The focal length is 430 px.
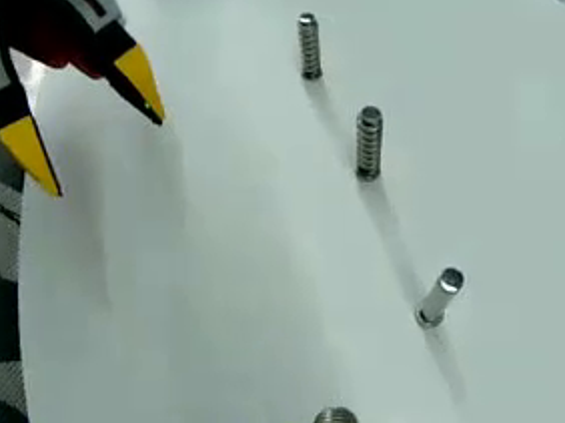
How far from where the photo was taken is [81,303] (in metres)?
0.254

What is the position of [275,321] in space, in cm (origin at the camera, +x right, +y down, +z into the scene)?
(-0.5, 6.2, 23.2)

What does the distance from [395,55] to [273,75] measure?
4.06 inches

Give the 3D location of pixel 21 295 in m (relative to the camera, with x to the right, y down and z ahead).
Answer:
(-0.195, 0.058, 0.264)

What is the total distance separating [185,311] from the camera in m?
0.242

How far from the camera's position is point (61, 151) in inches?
12.94

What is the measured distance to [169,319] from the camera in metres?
0.241

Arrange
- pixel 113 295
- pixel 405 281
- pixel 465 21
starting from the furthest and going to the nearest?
pixel 465 21 → pixel 113 295 → pixel 405 281

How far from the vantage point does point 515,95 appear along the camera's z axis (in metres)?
0.292

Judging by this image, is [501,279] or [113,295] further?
[113,295]

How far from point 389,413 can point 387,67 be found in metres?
0.258

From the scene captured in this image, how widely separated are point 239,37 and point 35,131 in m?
0.228

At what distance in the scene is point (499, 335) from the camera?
0.680 feet

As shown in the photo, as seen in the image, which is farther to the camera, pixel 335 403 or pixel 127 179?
pixel 127 179

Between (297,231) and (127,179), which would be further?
(127,179)

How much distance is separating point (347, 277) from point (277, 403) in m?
0.082

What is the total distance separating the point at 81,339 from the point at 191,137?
164 millimetres

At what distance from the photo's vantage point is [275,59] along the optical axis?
343mm

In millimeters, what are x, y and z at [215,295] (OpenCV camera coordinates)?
(-40, 49, 245)

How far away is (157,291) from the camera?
251 millimetres

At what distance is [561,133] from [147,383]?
338mm

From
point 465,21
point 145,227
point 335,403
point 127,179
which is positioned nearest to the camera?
point 335,403

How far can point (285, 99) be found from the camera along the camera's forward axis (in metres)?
0.316
